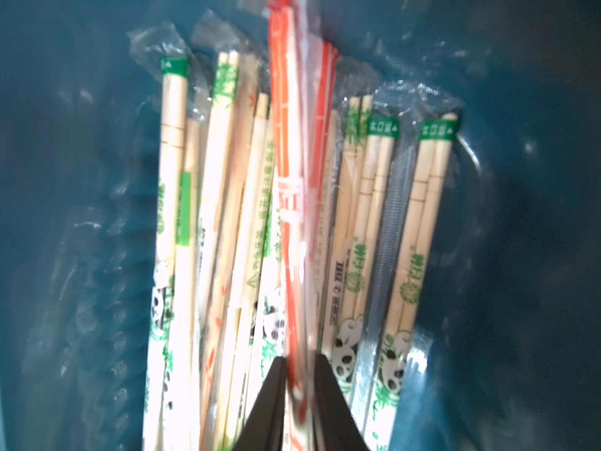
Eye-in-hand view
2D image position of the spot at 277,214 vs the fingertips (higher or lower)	Higher.
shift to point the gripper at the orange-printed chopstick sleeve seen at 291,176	0 centimeters to the left, 6 centimeters up.
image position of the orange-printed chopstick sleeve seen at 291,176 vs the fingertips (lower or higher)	Higher.
